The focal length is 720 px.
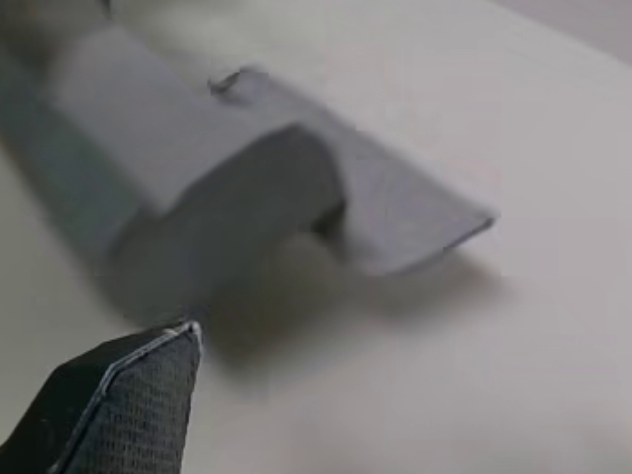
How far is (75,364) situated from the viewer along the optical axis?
0.251 feet

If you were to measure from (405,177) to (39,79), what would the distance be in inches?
5.03

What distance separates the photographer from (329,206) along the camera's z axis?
0.212 m

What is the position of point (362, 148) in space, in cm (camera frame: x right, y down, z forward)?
(1.9, -3.5, 28.8)

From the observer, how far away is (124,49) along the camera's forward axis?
0.255m

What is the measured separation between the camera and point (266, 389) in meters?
0.208

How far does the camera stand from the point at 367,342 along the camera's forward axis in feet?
0.746

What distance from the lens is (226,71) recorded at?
401 mm

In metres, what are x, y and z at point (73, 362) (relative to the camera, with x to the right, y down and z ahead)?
(-0.025, 0.013, 0.077)

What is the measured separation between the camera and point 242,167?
0.187m

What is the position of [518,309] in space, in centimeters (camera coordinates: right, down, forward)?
(7.1, 2.5, 24.6)

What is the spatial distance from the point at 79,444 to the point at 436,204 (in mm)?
200

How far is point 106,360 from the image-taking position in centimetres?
7.7

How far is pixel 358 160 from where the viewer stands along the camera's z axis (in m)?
0.278
